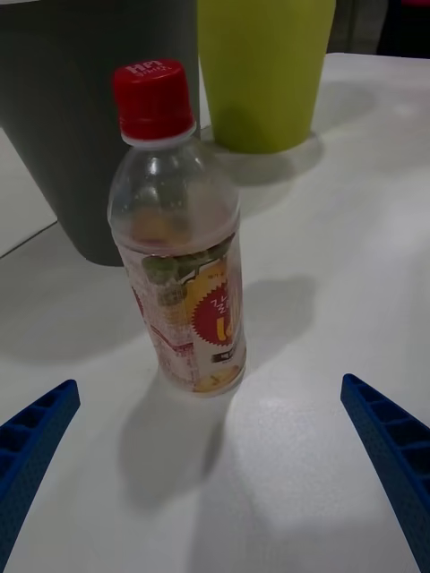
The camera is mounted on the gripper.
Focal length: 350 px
Could you tell me how far apart the spot at column 70, row 297 and the spot at column 61, row 115 really are in meters? Leave out the unit.
Answer:
0.170
Could you tell me how far apart the spot at column 389, row 276 and the spot at column 253, row 181 really are in meters? Leave out the unit.
Answer:
0.225
Could you tell me how far apart the spot at column 115, row 451 and the spot at column 209, row 160 really are in meters? Leave out the unit.
Answer:
0.203
Tell me the distance between the camera and the spot at column 253, row 181. (in meters) Leave out the unit.
Answer:
0.474
Compute the depth of the spot at column 115, row 451 in camera coordinates. (in meters) Leave out the unit.
Answer:
0.244
